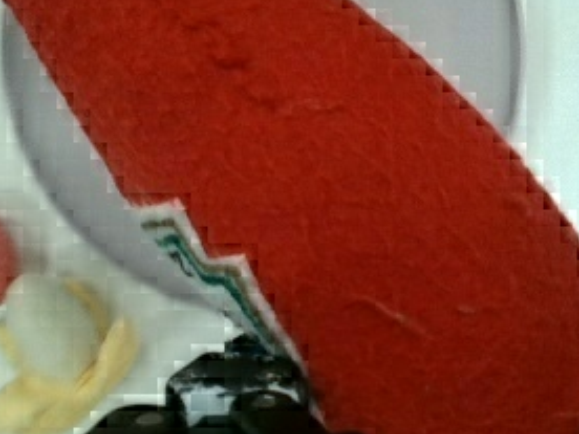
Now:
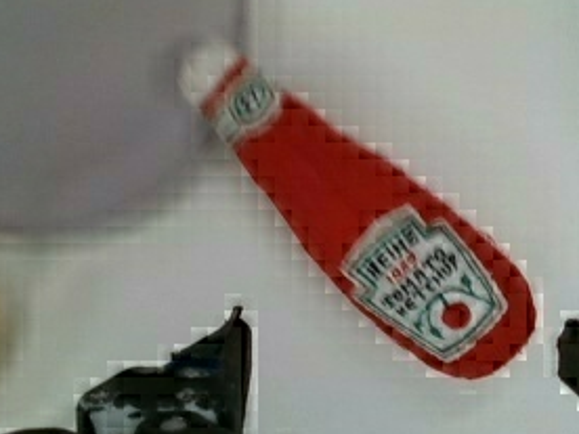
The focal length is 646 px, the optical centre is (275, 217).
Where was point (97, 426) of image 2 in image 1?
on the gripper
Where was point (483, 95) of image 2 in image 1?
out of view
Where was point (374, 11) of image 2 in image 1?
out of view
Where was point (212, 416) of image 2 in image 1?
on the gripper
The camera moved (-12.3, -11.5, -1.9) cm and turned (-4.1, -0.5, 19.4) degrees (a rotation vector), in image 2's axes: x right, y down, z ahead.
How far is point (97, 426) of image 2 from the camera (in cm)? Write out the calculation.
Same point in image 1: it moves with the camera, so can't triangulate
Estimated depth ≈ 10.5 cm
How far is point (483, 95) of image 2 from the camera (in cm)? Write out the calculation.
Same point in image 1: out of view, so can't triangulate
Estimated depth ≈ 35.1 cm
